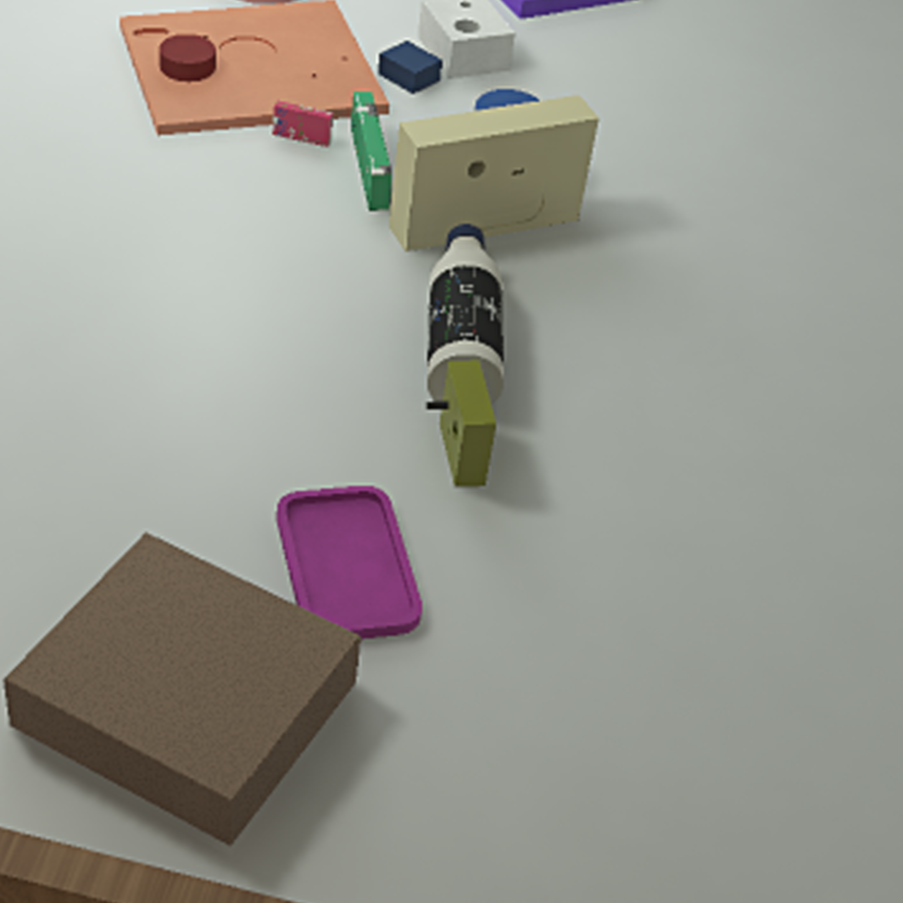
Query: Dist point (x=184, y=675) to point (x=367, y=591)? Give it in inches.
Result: 6.4
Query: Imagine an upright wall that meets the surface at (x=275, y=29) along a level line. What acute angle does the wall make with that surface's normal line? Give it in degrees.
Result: 1
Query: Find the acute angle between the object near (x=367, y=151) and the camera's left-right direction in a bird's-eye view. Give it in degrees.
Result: 81
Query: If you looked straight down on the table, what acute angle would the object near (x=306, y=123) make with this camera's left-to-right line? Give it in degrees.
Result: 14
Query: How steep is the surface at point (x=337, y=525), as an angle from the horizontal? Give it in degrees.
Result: 0
